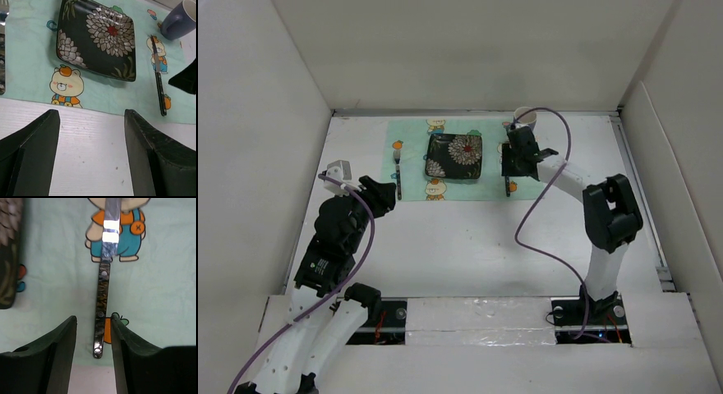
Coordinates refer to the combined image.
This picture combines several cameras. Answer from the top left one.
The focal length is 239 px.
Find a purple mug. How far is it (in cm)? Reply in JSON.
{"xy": [181, 20], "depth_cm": 62.0}
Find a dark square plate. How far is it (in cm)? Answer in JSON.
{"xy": [95, 35], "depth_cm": 54.6}
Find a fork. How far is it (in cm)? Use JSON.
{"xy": [0, 53], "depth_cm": 41.6}
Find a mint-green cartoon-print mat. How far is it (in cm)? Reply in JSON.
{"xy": [25, 29], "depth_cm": 46.8}
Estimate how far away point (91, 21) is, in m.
0.56
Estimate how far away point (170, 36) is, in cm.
67.9
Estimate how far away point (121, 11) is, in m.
0.64
